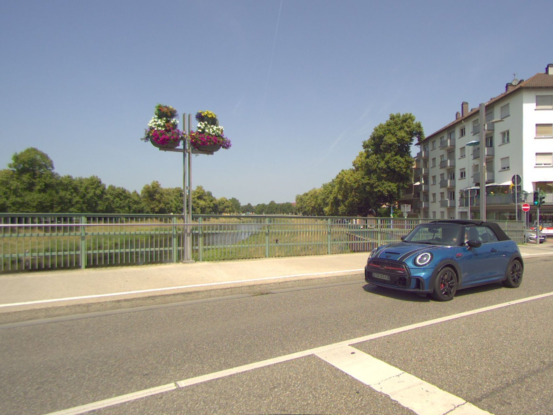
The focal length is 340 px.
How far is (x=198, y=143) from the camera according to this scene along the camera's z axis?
968 centimetres

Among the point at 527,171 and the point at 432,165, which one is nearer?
the point at 527,171

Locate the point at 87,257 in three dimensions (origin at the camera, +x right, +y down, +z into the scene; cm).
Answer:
(-446, 114, 833)

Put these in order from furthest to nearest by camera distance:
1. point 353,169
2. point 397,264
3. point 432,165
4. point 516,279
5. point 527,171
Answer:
1. point 353,169
2. point 432,165
3. point 527,171
4. point 516,279
5. point 397,264

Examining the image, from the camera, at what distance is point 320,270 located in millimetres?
8343

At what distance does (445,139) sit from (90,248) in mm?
50539

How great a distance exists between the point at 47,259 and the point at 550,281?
11707mm

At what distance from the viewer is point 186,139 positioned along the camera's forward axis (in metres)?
9.56

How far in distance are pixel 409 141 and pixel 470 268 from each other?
50557 millimetres

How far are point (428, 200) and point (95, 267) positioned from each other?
188ft

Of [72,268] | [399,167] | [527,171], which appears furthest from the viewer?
[399,167]

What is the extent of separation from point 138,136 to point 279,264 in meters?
4.94

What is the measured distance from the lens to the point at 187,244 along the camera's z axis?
9.65 m

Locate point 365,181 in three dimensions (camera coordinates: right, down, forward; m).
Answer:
(14.33, -4.11, 53.91)

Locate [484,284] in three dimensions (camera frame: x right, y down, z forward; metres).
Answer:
(4.57, 1.64, 7.22)

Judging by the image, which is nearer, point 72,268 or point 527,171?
point 72,268

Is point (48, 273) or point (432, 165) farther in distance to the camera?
point (432, 165)

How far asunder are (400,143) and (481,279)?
49993 mm

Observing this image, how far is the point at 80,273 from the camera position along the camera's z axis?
25.8 ft

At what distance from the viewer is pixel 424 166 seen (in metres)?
57.8

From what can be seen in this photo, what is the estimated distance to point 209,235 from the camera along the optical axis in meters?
9.93

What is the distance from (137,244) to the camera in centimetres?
899

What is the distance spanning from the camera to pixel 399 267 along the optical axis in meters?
6.86
